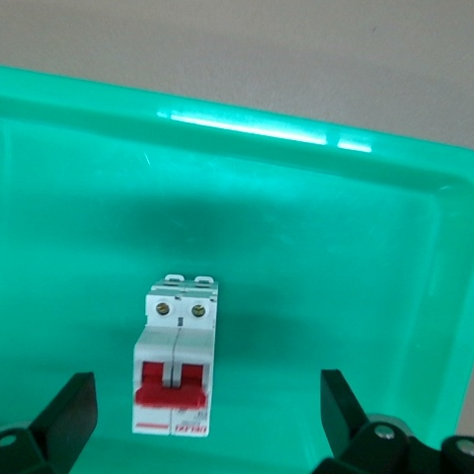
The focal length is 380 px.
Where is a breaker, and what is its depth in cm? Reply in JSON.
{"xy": [173, 377], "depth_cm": 17.2}
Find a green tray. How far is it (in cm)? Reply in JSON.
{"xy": [353, 244], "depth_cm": 22.9}
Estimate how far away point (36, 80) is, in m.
0.183
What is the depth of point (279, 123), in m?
0.186
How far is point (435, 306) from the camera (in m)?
0.225
